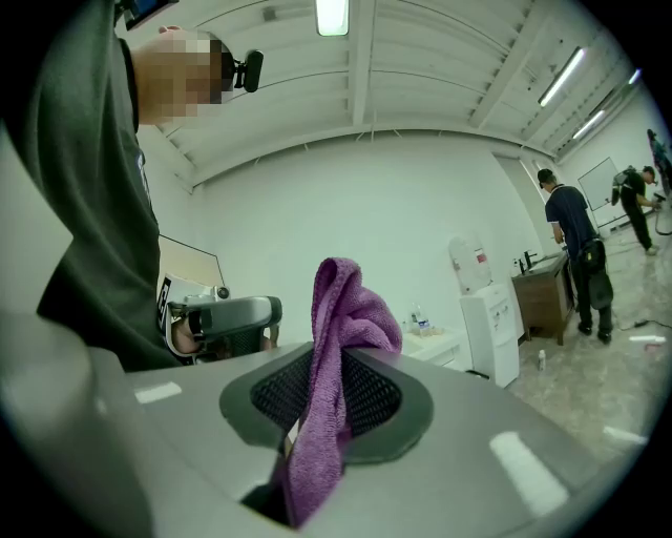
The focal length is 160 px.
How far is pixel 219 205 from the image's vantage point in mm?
1508

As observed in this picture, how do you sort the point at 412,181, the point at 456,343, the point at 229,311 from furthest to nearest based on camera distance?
the point at 412,181
the point at 456,343
the point at 229,311

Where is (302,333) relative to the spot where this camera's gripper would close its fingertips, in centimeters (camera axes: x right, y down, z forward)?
(-23.9, 49.6, 110.3)

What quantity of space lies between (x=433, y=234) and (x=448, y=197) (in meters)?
0.540

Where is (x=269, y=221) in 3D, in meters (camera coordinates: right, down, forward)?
(-0.614, -0.422, 1.433)

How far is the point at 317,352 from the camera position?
8.9 centimetres

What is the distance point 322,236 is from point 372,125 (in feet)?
4.648

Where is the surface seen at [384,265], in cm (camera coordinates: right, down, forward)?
(42.5, 0.0, 128.3)

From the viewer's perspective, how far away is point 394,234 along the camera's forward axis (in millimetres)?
1334

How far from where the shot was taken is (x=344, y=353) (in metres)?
0.091

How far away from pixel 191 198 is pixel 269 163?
1069 mm

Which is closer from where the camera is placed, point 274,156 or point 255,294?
point 255,294

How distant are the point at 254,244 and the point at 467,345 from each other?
7.056 ft

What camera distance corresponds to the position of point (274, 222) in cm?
142.7

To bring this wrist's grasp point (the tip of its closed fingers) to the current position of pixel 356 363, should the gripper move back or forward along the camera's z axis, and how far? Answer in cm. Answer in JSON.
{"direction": "back", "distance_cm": 2.6}

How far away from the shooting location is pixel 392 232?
1339 millimetres

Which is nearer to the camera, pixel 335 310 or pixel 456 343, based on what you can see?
pixel 335 310

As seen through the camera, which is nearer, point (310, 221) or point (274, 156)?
point (310, 221)

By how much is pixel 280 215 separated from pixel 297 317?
3.088 feet

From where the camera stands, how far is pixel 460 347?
0.682 m

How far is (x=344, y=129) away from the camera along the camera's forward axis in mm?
1430

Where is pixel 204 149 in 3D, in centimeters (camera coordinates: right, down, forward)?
(-146.7, -131.3, 126.2)

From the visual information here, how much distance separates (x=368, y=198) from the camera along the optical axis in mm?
1427

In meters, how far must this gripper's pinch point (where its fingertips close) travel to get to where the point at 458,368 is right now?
1.019

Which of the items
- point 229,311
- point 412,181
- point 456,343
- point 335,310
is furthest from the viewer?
point 412,181

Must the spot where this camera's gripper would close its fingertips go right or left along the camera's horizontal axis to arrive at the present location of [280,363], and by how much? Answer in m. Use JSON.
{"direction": "left", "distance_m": 0.019}

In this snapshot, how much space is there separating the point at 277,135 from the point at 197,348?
2057 mm
